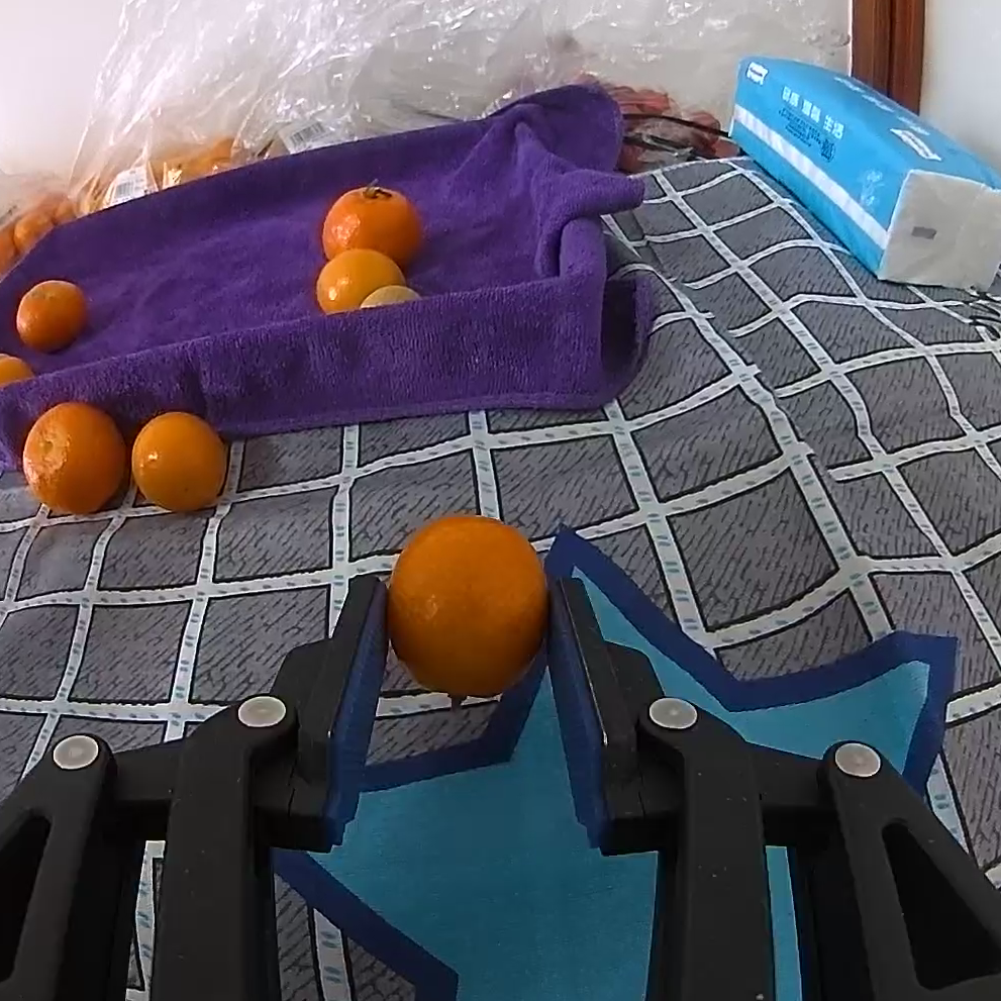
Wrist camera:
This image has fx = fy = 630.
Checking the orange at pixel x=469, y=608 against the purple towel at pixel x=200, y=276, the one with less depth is the orange.
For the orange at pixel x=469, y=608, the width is 2.9 centimeters.
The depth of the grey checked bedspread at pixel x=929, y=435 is 15.5 centimeters.
